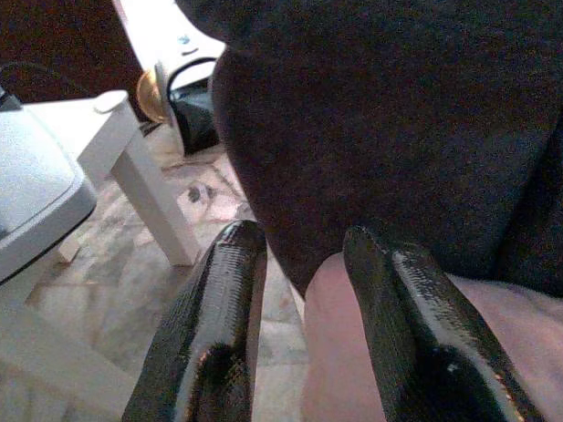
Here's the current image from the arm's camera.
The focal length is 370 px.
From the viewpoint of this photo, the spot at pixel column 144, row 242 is eighty-six centimetres away.
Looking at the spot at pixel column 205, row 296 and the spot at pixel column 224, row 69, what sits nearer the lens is the spot at pixel column 205, row 296.
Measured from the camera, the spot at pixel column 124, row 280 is eighty-one centimetres away.
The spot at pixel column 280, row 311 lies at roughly sixty-nine centimetres from the camera.
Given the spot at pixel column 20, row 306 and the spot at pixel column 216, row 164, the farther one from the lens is the spot at pixel column 216, row 164.
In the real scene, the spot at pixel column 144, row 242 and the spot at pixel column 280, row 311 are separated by thirty-eight centimetres, point to point.
